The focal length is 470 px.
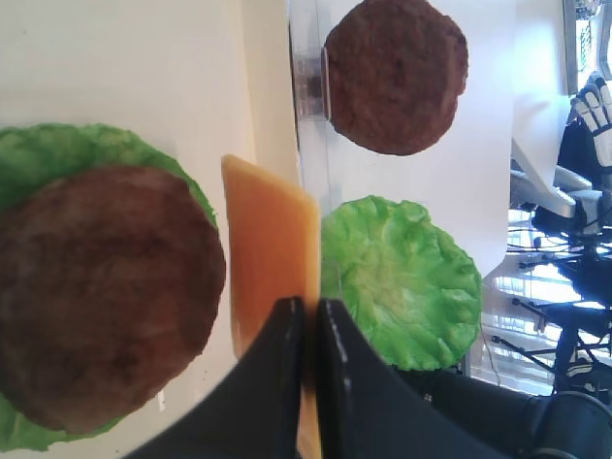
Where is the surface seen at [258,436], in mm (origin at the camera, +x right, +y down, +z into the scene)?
(-6, 27, 64)

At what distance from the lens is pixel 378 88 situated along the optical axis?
26.9 cm

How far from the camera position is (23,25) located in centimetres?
16.9

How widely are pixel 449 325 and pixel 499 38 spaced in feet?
1.33

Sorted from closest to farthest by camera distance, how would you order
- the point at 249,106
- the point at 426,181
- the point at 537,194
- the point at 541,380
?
the point at 249,106
the point at 426,181
the point at 537,194
the point at 541,380

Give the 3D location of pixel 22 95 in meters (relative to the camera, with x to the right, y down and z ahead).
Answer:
(-0.102, -0.048, 0.172)

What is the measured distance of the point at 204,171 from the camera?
9.31 inches

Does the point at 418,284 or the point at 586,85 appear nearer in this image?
the point at 418,284

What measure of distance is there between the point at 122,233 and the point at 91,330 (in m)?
0.03

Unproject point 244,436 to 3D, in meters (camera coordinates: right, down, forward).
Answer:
(-0.008, 0.027, 0.064)

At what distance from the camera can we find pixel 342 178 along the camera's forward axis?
32.8cm

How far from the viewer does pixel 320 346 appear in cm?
10.2

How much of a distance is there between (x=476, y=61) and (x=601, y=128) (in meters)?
0.79

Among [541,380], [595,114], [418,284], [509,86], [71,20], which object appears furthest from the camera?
[541,380]

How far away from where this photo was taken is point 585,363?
3332 mm

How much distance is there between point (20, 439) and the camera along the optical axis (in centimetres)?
16.7

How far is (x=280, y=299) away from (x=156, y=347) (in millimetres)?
86

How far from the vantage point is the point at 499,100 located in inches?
22.78

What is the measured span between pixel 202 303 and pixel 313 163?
13.2cm

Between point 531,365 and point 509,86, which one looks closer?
point 509,86

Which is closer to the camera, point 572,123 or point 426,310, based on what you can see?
point 426,310

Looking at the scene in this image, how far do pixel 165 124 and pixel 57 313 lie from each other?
10.0cm

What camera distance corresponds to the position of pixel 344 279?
321mm
